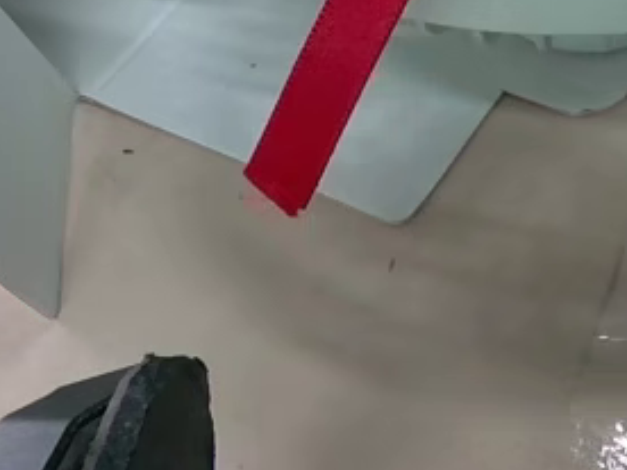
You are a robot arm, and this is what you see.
distance from camera to the surface at (176, 452) in mm?

approx. 87 mm

distance from camera to the surface at (398, 337) in mm?

approx. 142 mm

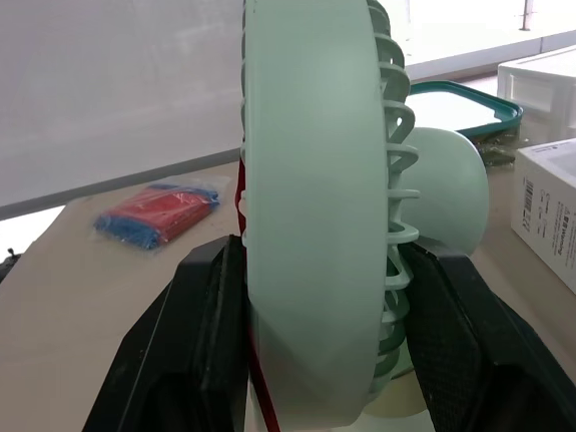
distance from camera to the grille at pixel (398, 157) in mm?

approx. 77 mm

distance from camera to the surface at (366, 381) in mm?

approx. 76 mm

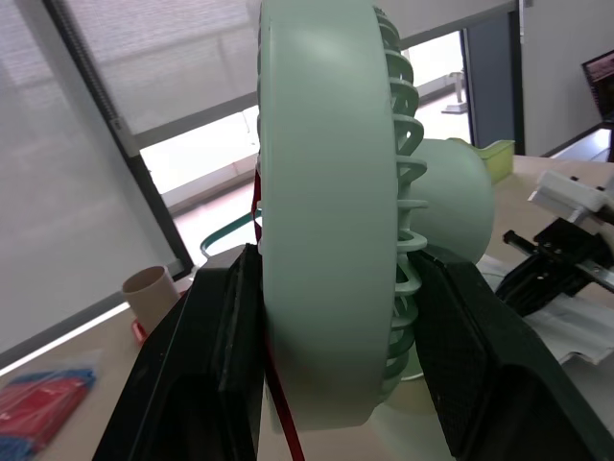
distance from camera to the fan at pixel (326, 212) in mm?

approx. 66 mm

distance from camera to the surface at (183, 305) in mm?

approx. 66 mm

